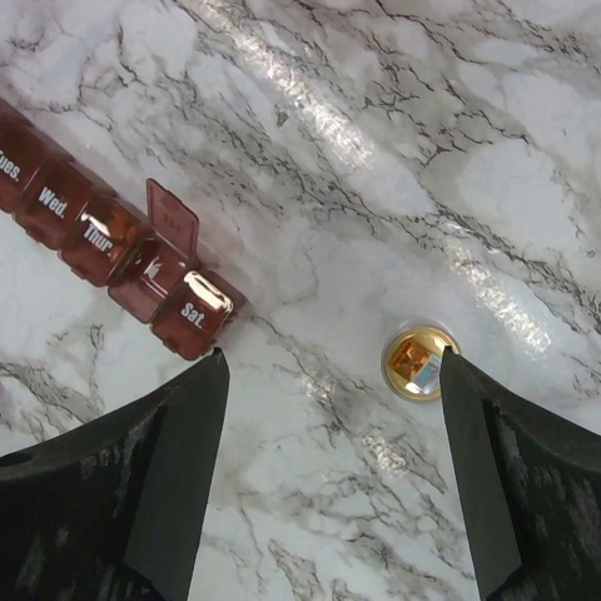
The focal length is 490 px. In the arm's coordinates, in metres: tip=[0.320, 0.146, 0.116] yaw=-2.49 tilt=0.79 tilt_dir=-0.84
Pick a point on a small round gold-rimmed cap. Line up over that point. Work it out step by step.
Small round gold-rimmed cap: pixel (412, 356)
Going straight down, the gripper lands at: (355, 324)
Gap right in the picture ≈ 0.027 m
Gap up in the picture ≈ -0.013 m
Picture right, in the arm's axes = (cos(yaw), sin(yaw)) = (cos(-2.49), sin(-2.49)) = (-0.795, -0.606)
Picture up, in the arm's axes = (-sin(yaw), cos(yaw)) = (0.606, -0.795)
Move = gap right × picture right + gap up × picture up = 0.027 × (-0.795, -0.606) + (-0.013) × (0.606, -0.795) = (-0.029, -0.006) m
New position = tip + move = (0.320, 0.146) + (-0.029, -0.006) = (0.291, 0.140) m
Length of the move = √((-0.029)² + (-0.006)²) = 0.030 m
Lined up already (within 0.02 m)? 0.030 ≥ 0.02, so no
